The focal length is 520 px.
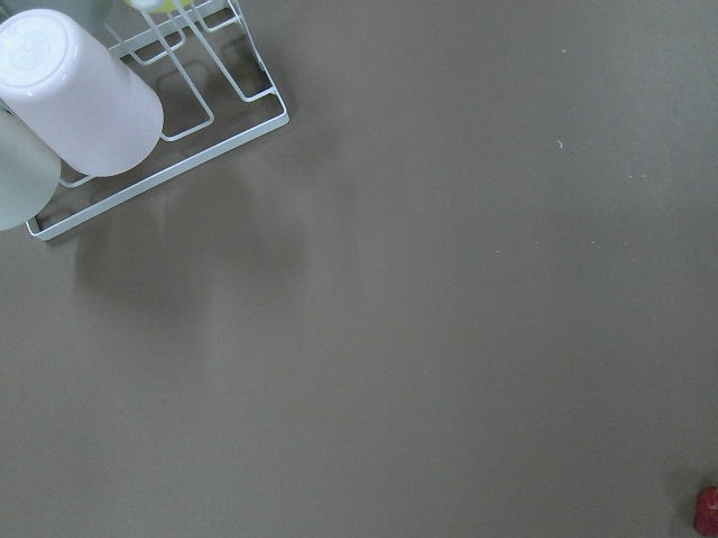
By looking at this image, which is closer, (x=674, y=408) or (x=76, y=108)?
(x=76, y=108)

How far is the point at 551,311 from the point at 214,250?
269mm

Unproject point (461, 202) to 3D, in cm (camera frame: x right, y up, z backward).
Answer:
(8.3, 5.7, -42.2)

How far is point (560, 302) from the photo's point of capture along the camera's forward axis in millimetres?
400

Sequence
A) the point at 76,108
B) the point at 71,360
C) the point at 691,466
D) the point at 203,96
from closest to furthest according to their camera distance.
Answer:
1. the point at 76,108
2. the point at 691,466
3. the point at 71,360
4. the point at 203,96

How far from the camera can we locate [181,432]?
0.39 metres

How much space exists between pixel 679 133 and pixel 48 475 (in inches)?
22.20

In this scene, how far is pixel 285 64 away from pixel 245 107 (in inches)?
2.10

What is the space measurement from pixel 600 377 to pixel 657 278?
0.295 feet

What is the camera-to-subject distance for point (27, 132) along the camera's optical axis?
0.32 meters

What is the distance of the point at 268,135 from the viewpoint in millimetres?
444

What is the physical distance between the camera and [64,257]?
428 millimetres

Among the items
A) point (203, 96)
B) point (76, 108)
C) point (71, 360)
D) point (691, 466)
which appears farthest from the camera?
point (203, 96)

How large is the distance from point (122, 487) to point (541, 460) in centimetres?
30.8

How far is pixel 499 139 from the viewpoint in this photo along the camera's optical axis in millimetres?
433

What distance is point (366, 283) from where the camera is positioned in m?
0.41

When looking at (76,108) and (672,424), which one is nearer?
(76,108)

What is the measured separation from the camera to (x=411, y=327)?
401mm

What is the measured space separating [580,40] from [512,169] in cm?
13.6

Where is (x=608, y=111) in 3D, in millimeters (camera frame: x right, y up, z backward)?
(207, 134, -434)

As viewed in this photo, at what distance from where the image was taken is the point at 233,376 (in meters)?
0.40

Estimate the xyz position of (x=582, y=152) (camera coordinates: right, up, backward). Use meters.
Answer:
(0.182, 0.097, -0.426)
